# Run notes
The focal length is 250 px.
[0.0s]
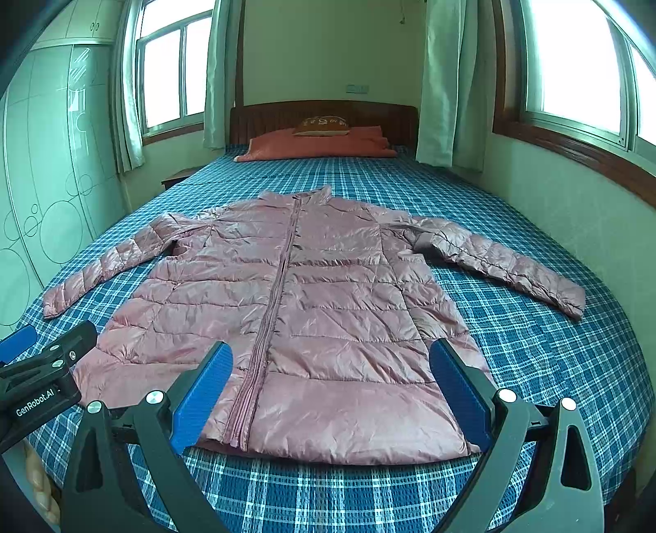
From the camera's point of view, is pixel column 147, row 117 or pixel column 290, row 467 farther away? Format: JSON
{"answer": "pixel column 147, row 117"}
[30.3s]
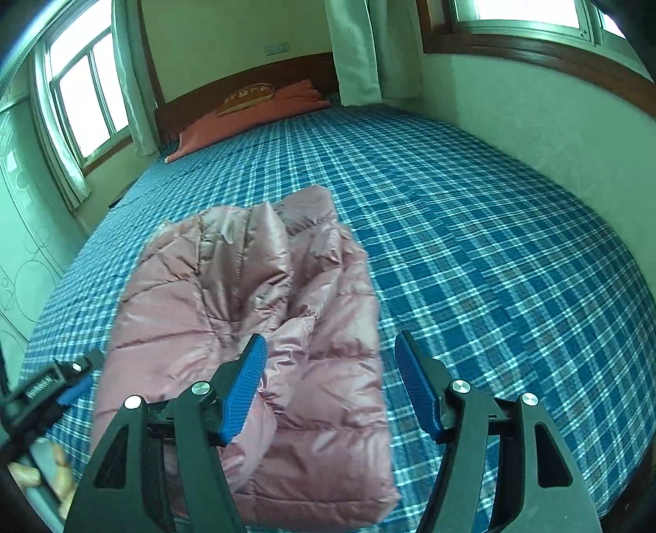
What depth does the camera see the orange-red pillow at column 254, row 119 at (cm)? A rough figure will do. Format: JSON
{"answer_cm": 107}
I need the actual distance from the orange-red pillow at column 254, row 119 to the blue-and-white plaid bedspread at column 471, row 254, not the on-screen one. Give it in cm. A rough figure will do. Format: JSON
{"answer_cm": 125}
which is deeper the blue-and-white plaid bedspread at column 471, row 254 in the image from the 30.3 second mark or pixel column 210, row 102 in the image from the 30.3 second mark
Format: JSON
{"answer": "pixel column 210, row 102 in the image from the 30.3 second mark"}
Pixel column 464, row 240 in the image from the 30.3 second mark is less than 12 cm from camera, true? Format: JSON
{"answer": false}
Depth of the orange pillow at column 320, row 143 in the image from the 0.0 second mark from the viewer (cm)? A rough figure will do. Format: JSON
{"answer_cm": 132}
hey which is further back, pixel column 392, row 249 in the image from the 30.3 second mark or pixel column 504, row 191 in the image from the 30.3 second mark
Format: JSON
{"answer": "pixel column 504, row 191 in the image from the 30.3 second mark"}
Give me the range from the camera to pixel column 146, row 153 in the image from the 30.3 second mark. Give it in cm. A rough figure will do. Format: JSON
{"answer_cm": 118}
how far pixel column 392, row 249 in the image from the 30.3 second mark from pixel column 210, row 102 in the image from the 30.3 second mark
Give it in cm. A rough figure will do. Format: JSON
{"answer_cm": 166}
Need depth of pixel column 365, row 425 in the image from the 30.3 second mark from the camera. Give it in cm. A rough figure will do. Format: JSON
{"answer_cm": 14}
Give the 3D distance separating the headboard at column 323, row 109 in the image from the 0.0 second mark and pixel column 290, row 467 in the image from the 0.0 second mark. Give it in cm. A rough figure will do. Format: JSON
{"answer_cm": 188}
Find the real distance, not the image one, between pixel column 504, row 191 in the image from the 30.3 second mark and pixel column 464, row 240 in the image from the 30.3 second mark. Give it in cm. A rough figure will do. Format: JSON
{"answer_cm": 18}
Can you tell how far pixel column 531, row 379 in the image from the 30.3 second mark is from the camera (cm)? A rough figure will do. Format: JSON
{"answer_cm": 15}
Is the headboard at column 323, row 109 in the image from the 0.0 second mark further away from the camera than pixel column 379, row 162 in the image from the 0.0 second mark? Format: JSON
{"answer": true}
